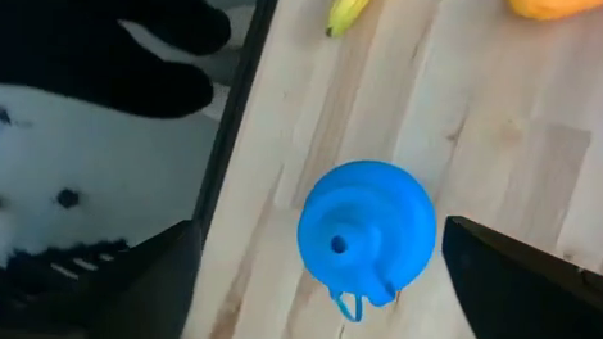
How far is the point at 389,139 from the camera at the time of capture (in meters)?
0.350

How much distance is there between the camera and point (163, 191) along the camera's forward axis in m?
1.326

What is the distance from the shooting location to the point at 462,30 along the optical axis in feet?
1.107

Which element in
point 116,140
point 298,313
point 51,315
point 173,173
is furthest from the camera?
point 116,140

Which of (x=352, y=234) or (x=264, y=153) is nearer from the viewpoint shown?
(x=352, y=234)

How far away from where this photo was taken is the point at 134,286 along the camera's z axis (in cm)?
6.9

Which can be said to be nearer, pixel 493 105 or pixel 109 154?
pixel 493 105

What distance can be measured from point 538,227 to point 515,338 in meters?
0.272

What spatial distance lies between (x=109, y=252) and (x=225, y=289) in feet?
0.879

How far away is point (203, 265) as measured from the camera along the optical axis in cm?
39.3

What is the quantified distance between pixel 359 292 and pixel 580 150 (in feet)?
0.770

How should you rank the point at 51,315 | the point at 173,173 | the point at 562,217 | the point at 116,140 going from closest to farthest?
the point at 51,315, the point at 562,217, the point at 173,173, the point at 116,140

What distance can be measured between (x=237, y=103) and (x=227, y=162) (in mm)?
56

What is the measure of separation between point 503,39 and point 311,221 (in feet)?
0.810

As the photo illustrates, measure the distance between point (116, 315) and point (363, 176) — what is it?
16.6 cm

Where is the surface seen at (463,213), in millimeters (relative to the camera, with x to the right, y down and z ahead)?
(127, 35, 331)

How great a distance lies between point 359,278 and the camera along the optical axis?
17.0cm

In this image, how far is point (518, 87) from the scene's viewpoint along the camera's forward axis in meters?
0.324

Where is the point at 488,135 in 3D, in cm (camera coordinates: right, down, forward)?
(14.5, -2.7, 32.8)

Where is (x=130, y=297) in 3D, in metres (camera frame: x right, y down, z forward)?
(-0.028, 0.021, 0.068)

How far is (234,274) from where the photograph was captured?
383 millimetres

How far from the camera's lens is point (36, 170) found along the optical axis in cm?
153.1
